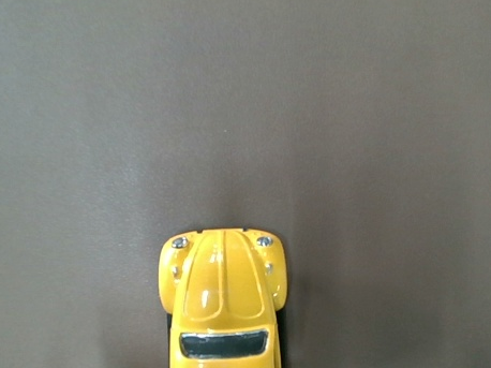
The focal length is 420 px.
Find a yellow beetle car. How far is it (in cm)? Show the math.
Position in the image: (221, 276)
Endpoints: (169, 358), (280, 358)
Apparent size = 280 - 169 = 111 px
Actual size ≈ 3.7 cm
Depth = focal length · actual size / apparent size = 420 · 3.7 / 111 = 14.0 cm
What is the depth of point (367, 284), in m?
0.173
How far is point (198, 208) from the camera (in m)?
0.168
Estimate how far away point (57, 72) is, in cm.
16.3
